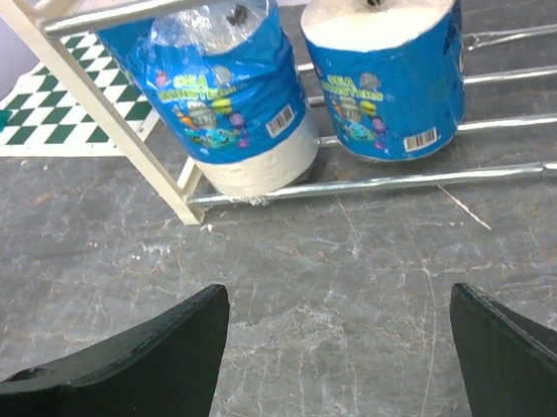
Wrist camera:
Query: Splitting the photo down the middle, which half would be safe to throw away if the roll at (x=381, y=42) is needed, left or right?
Result: Left.
Query: Turning the photo upside down by flipping it top to bottom, on which side would the roll appear, right or left?
Result: Right.
